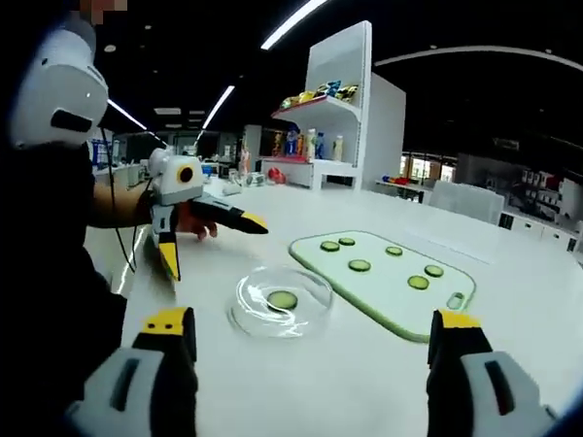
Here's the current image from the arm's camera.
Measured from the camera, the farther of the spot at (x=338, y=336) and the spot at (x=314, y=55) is the spot at (x=314, y=55).
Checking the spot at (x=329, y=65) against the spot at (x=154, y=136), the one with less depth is the spot at (x=329, y=65).
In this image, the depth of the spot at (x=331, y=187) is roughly 1.28 metres.
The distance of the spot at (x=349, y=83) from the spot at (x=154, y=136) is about 6.52 metres.
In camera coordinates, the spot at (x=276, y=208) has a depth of 0.63 metres.
